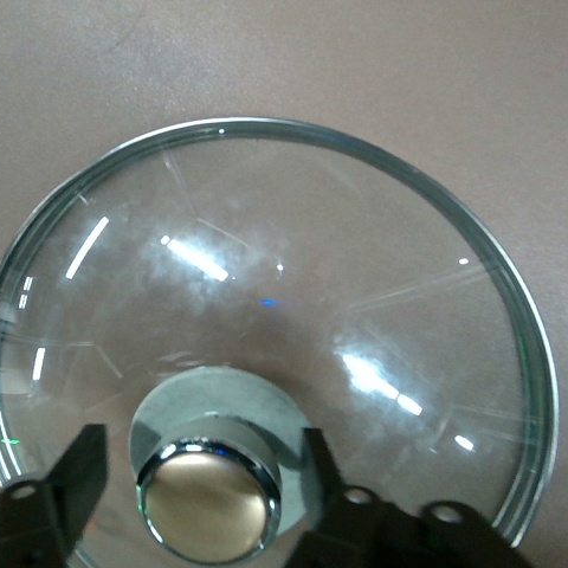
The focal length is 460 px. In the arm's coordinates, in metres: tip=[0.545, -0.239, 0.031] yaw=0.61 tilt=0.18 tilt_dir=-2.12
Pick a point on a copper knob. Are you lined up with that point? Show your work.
Copper knob: pixel (210, 497)
Going straight down, the gripper lands at: (203, 462)
Gap right in the image ≈ 0.008 m
Gap up in the image ≈ 0.004 m
Image right, in the arm's axes = (cos(yaw), sin(yaw)) = (cos(0.61), sin(0.61)) = (0.820, 0.573)
Image up, in the arm's axes = (-sin(yaw), cos(yaw)) = (-0.573, 0.820)
Move = gap right · image right + gap up · image up = 0.008 · (0.820, 0.573) + 0.004 · (-0.573, 0.820) = (0.004, 0.008) m
Target = tip + move = (0.545, -0.239) + (0.004, 0.008) = (0.549, -0.231) m
Length of the move = √(0.004² + 0.008²) = 0.009 m
Lined up (within 0.02 m)? 0.009 < 0.02, so yes
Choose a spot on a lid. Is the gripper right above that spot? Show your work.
Lid: pixel (264, 272)
Going straight down, the gripper lands at: (203, 462)
Gap right in the image ≈ 0.019 m
Gap up in the image ≈ 0.064 m
Image right, in the arm's axes = (cos(yaw), sin(yaw)) = (cos(0.61), sin(0.61)) = (0.820, 0.573)
Image up, in the arm's axes = (-sin(yaw), cos(yaw)) = (-0.573, 0.820)
Move = gap right · image right + gap up · image up = 0.019 · (0.820, 0.573) + 0.064 · (-0.573, 0.820) = (-0.021, 0.063) m
Target = tip + move = (0.545, -0.239) + (-0.021, 0.063) = (0.524, -0.176) m
Length of the move = √((-0.021)² + 0.063²) = 0.066 m
Lined up (within 0.02 m)? 0.066 ≥ 0.02, so no
